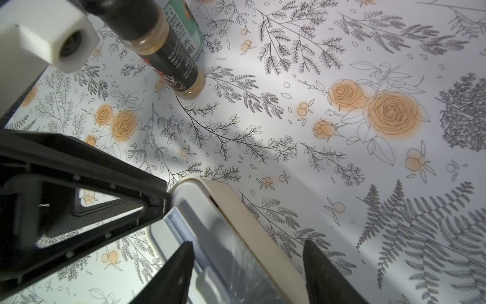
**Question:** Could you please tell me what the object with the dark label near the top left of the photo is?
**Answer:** A small bottle or jar

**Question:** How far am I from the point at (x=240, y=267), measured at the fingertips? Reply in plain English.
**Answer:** Around 1.0 centimeters, I'd say.

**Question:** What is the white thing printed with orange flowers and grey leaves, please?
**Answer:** A floral table covering

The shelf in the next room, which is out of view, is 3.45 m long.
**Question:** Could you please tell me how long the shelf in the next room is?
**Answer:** The shelf in the next room is 3.45 m long.

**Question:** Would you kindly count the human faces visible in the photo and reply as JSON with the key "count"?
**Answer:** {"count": 0}

